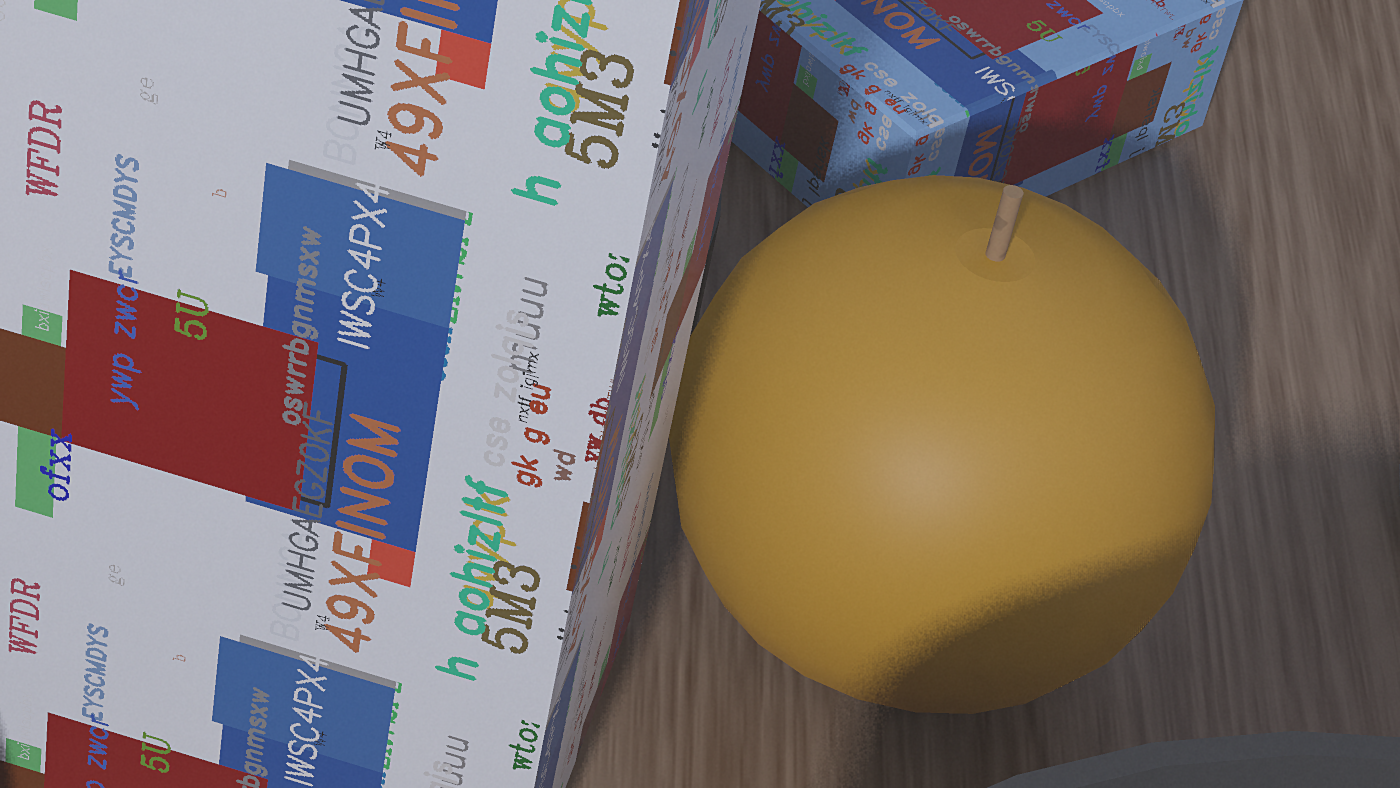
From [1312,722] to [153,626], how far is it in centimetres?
16.3

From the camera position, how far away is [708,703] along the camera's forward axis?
455 millimetres

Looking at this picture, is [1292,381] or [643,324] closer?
[643,324]

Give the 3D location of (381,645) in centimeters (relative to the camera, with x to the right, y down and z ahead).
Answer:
(-3.6, 2.8, 39.0)

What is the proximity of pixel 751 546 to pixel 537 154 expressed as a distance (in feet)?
0.33

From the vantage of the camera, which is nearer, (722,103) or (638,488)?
(722,103)

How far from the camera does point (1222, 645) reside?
478 mm

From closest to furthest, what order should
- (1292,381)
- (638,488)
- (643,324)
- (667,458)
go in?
(643,324)
(638,488)
(667,458)
(1292,381)

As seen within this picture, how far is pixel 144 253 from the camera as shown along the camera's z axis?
0.36 metres

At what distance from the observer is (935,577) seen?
42.0cm

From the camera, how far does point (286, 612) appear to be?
39.0 centimetres

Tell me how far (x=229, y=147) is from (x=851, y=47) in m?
0.19

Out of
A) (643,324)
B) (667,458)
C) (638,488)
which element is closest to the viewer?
(643,324)

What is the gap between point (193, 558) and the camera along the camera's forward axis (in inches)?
15.29

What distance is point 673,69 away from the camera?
0.33 meters

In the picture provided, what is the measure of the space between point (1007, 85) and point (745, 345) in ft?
0.35

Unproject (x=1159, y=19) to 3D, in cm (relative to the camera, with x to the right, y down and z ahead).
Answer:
(7.1, -5.8, 53.8)

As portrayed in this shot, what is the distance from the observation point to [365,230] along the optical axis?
13.83 inches

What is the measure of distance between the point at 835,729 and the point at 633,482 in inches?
2.42

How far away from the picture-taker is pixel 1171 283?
53.5 cm

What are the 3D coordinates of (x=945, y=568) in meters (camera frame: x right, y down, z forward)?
(0.030, 0.021, 0.419)

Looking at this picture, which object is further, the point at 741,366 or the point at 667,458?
the point at 667,458

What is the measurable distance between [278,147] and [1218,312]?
0.724ft
